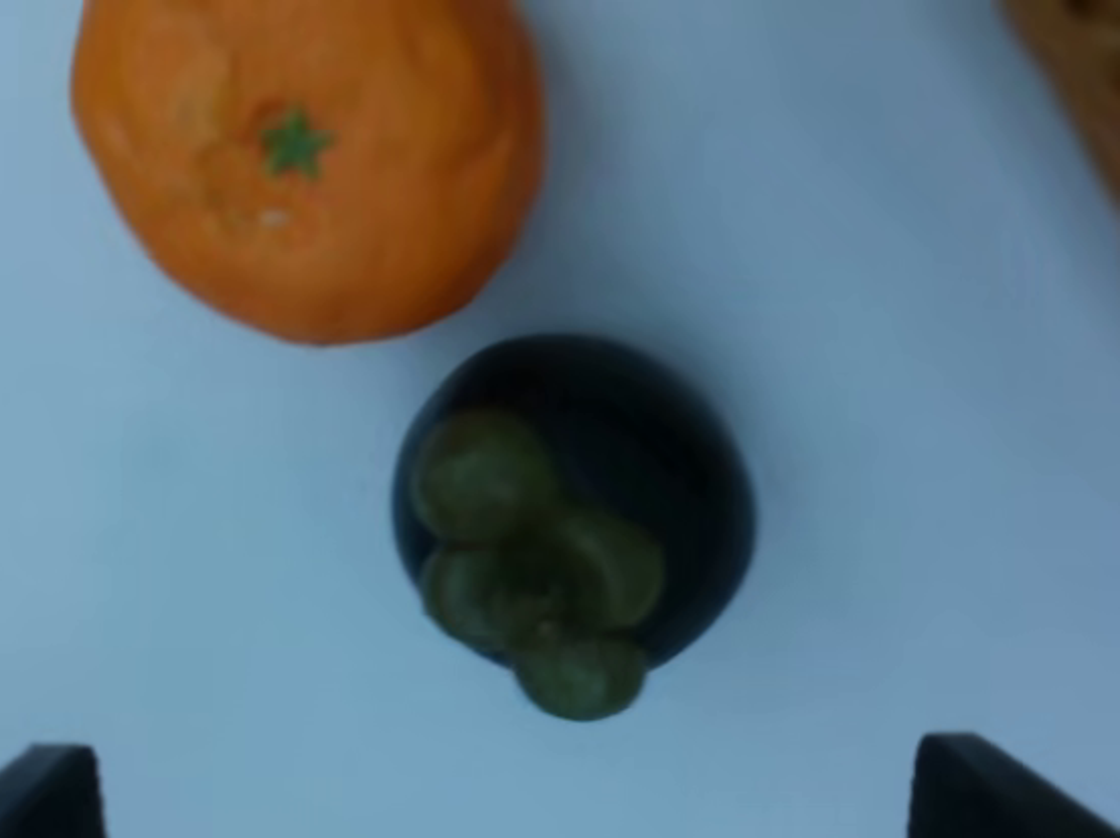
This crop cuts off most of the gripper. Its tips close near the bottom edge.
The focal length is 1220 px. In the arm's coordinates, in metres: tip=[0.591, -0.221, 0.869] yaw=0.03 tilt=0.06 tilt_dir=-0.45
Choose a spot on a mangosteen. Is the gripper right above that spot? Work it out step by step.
Mangosteen: at (574, 517)
Where the gripper would land: (469, 490)
Gap right in the image: about 0.015 m
Gap up in the image: about -0.003 m
Image right, in the arm's axes = (cos(yaw), sin(yaw)) = (cos(0.03), sin(0.03)) = (1.000, 0.030)
Image up, in the arm's axes = (-sin(yaw), cos(yaw)) = (-0.030, 1.000)
Move = gap right * image right + gap up * image up = 0.015 * (1.000, 0.030) + (-0.003) * (-0.030, 1.000) = (0.015, -0.003) m
Target = tip + move = (0.591, -0.221) + (0.015, -0.003) = (0.606, -0.224) m
Length of the move = sqrt(0.015^2 + (-0.003)^2) = 0.015 m
Lined up (within 0.02 m)? 0.015 < 0.02, so yes
